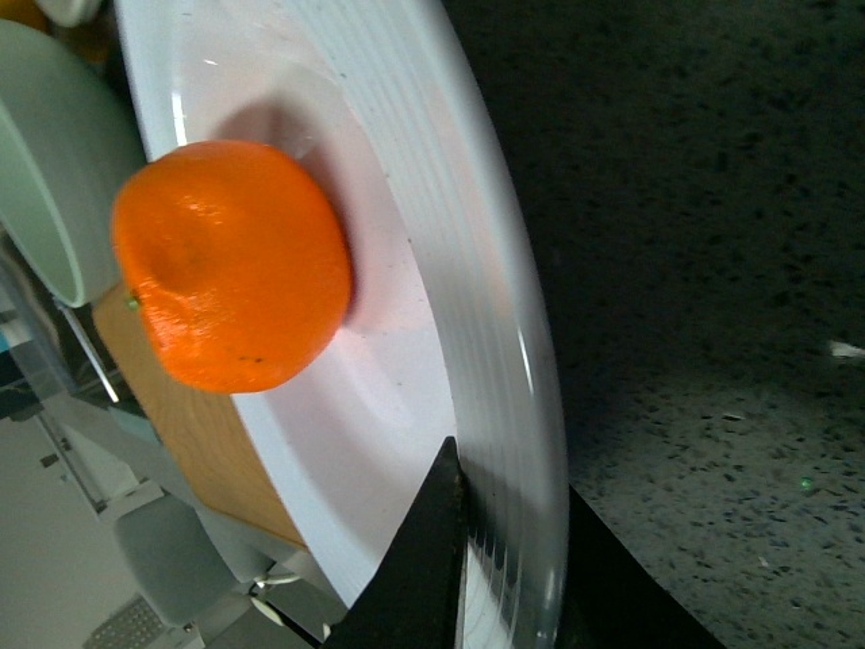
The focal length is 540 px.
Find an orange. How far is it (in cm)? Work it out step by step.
Position in the image: (233, 250)
Opposite edges: (137, 303), (339, 221)
Size in pixels = sqrt((339 - 137)^2 + (303 - 221)^2) = 218 px
Real size: about 5.6 cm
Depth = focal length * real size / size in pixels = 540 * 5.6 / 218 = 13.9 cm
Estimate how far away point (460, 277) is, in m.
0.070
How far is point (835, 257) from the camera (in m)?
0.090
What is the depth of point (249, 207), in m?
0.133
